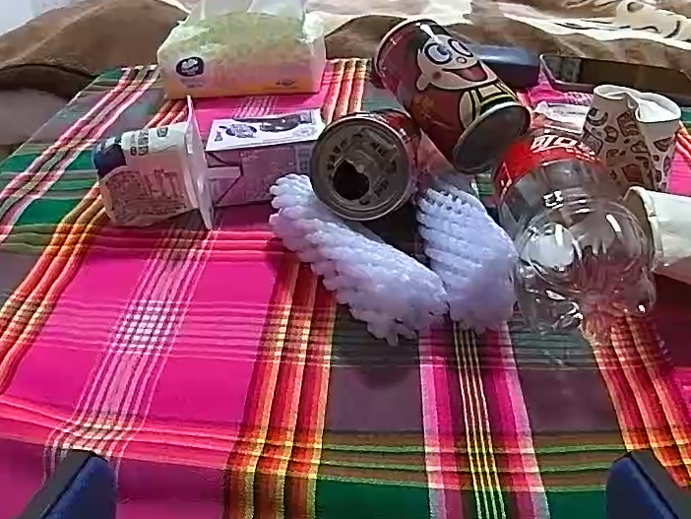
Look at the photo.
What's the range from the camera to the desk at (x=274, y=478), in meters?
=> I'd estimate 0.196 m.
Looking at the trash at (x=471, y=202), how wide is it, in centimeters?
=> About 3.5 cm across.
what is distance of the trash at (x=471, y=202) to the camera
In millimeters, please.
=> 281 mm, roughly.
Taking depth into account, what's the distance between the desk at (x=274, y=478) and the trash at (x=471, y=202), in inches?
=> About 6.2 in.
